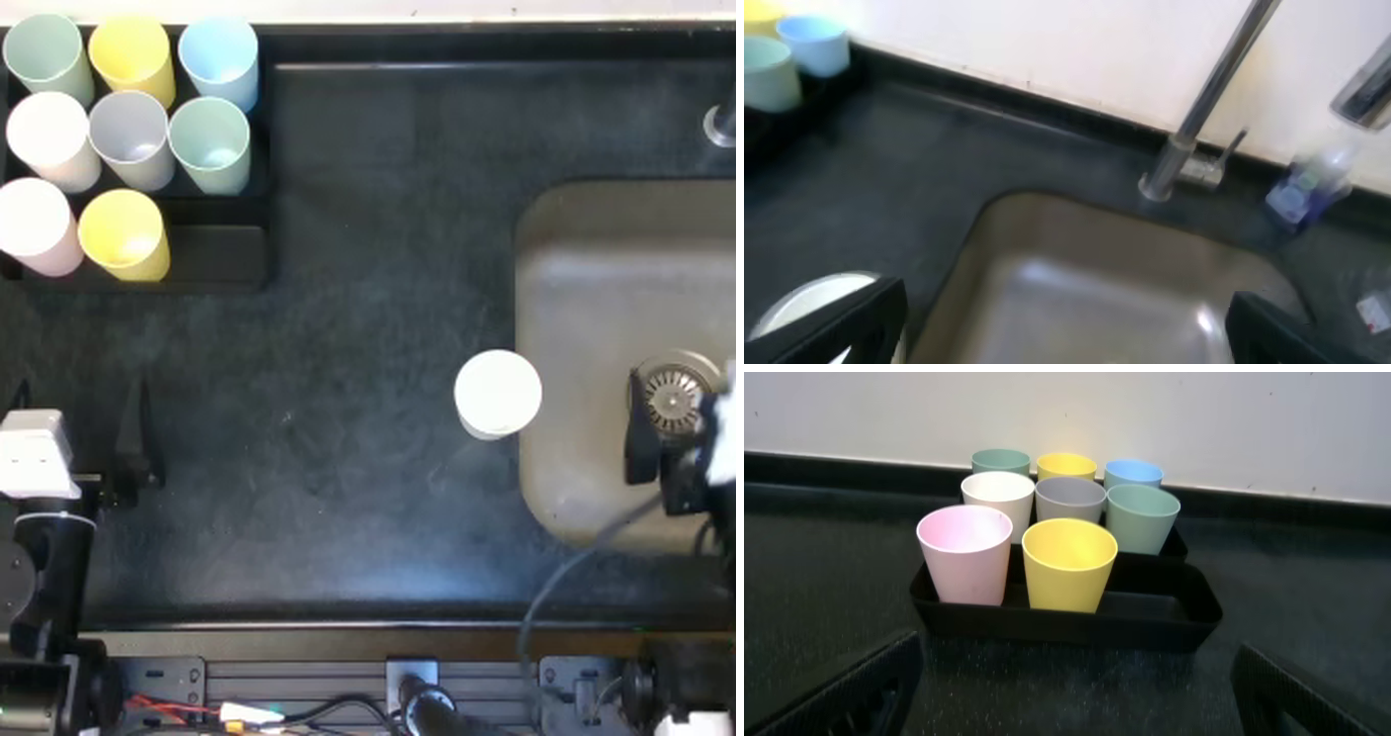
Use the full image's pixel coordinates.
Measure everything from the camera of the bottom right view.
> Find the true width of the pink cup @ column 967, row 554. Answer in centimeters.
6.7 centimeters wide.
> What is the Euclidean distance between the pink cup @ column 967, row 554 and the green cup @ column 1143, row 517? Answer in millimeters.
Around 163 millimeters, point to point.
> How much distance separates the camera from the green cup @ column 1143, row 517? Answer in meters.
The green cup @ column 1143, row 517 sits about 0.306 meters away.
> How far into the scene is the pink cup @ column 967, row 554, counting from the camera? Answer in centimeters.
About 24.1 centimeters from the camera.
